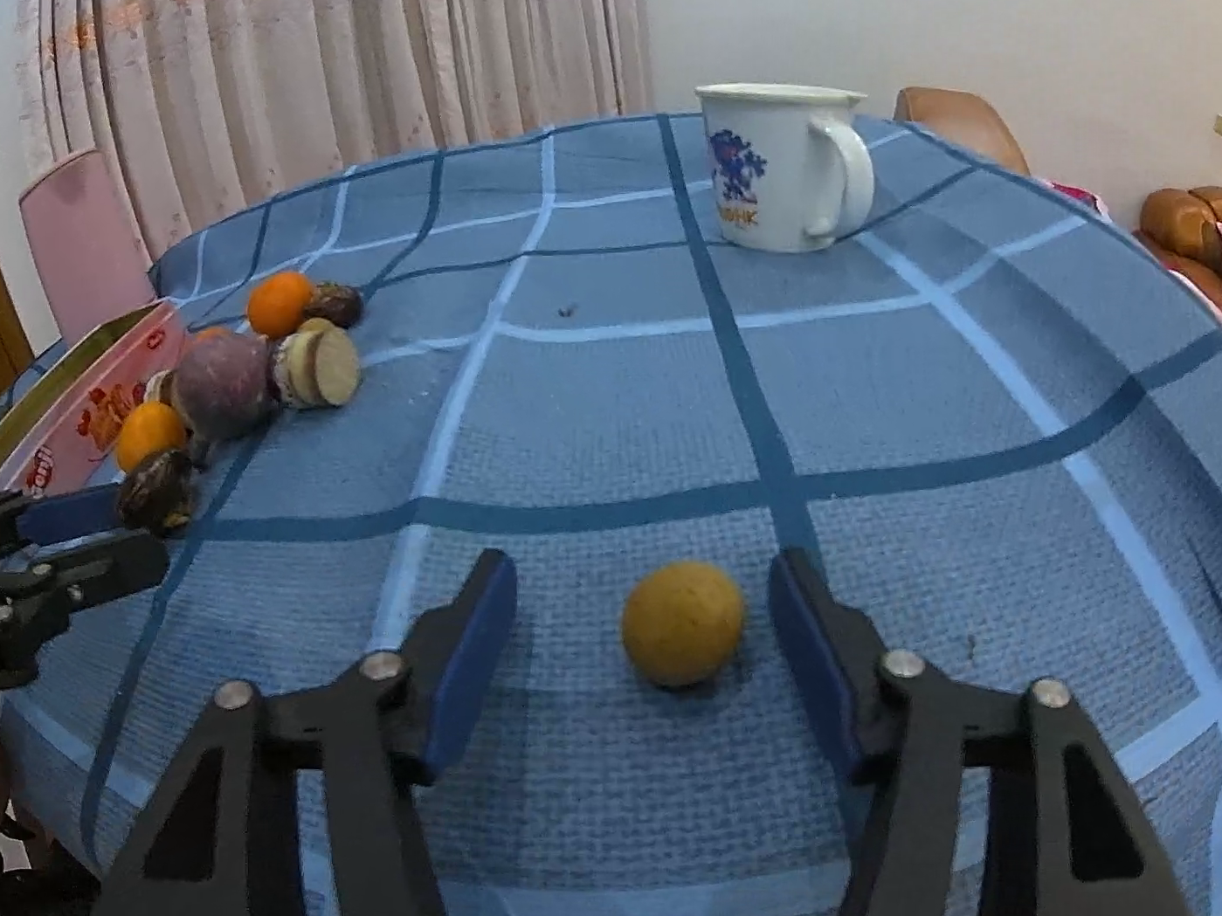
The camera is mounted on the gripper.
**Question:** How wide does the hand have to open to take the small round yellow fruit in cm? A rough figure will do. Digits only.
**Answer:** 3

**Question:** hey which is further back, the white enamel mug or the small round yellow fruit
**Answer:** white enamel mug

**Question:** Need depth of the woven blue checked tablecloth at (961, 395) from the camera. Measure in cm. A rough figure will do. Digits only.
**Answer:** 17

